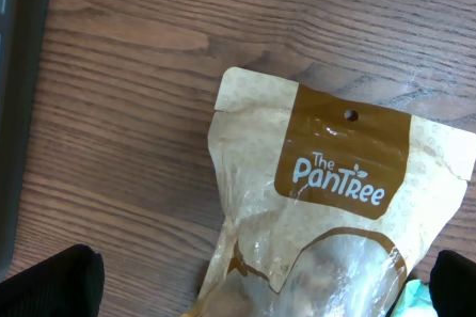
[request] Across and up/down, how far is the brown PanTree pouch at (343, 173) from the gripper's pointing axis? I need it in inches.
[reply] 1.7 inches to the right and 0.9 inches down
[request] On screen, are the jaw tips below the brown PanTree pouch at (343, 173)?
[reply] yes
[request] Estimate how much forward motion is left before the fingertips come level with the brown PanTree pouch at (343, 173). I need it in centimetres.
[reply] 8.6 centimetres
